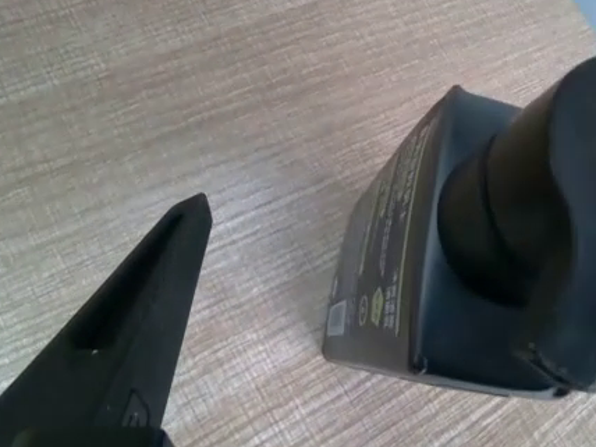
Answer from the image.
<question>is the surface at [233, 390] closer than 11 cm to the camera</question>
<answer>No.</answer>
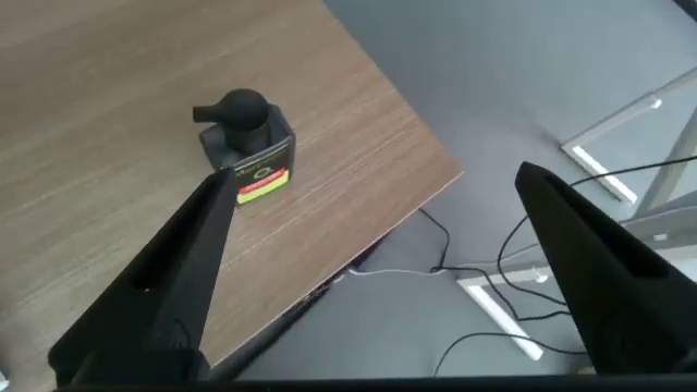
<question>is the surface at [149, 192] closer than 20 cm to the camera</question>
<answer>No.</answer>
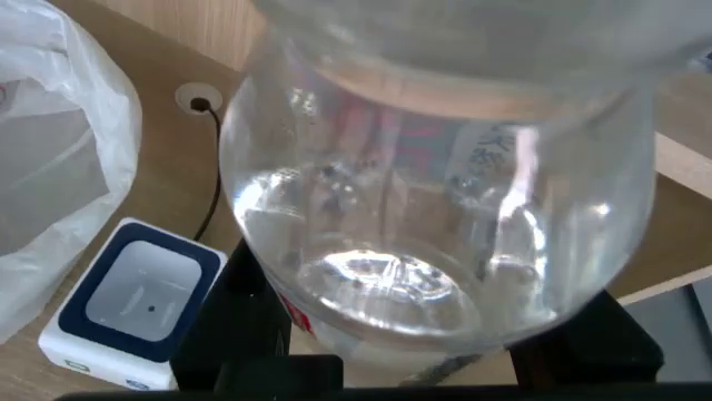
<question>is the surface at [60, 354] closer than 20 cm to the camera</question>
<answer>No.</answer>
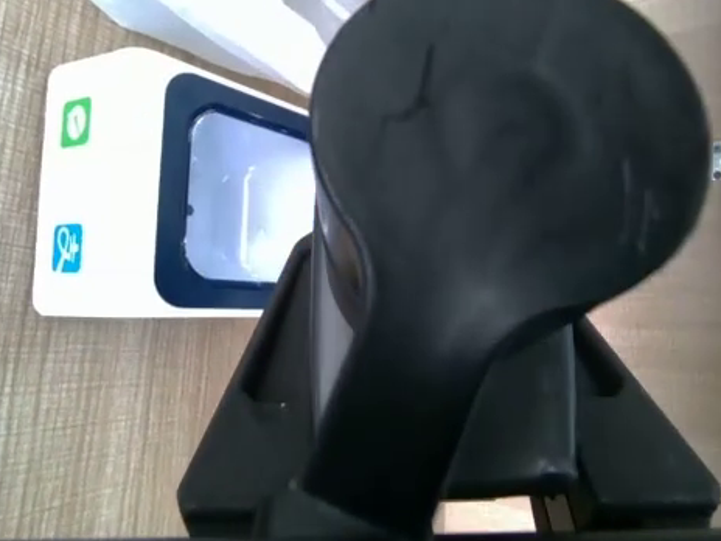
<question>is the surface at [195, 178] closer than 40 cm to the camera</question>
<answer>Yes.</answer>
